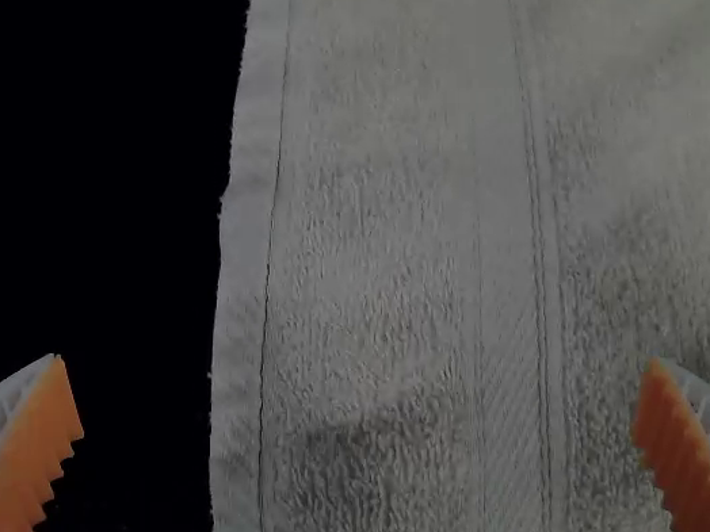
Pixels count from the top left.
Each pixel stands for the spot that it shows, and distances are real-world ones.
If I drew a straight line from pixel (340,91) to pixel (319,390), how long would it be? 3.4 in.
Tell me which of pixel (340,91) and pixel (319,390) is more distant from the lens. Pixel (340,91).
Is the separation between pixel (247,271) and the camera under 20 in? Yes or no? Yes.
